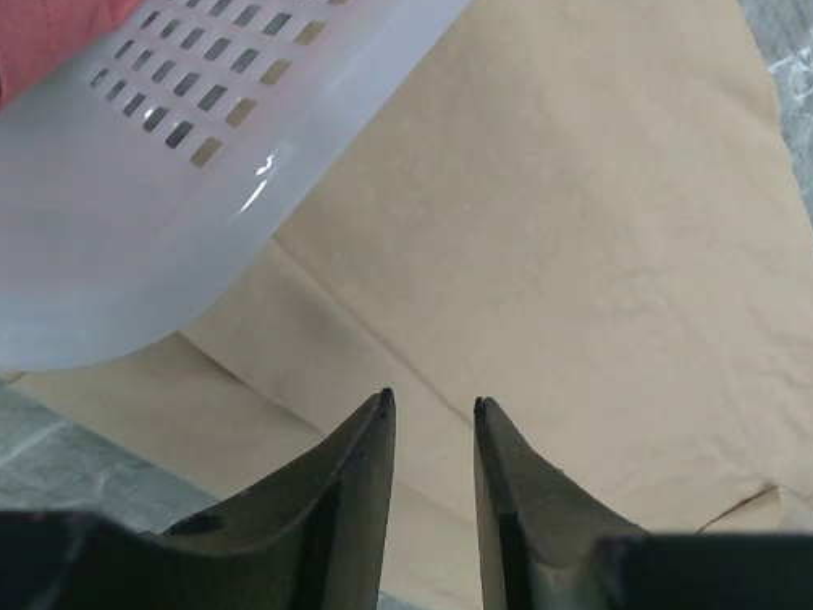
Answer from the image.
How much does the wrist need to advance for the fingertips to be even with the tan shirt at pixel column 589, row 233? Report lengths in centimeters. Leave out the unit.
15.2
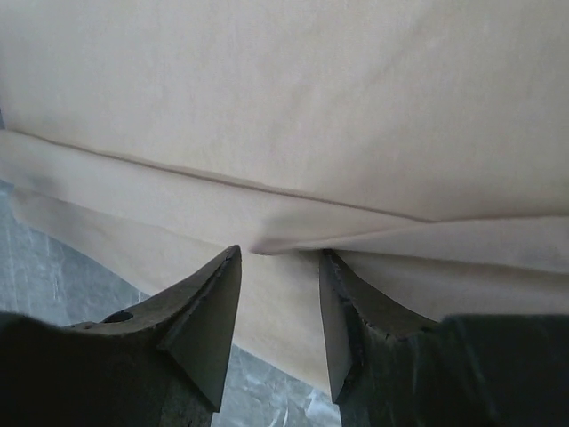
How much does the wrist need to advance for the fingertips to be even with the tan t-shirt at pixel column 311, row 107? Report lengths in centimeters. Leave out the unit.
3.8
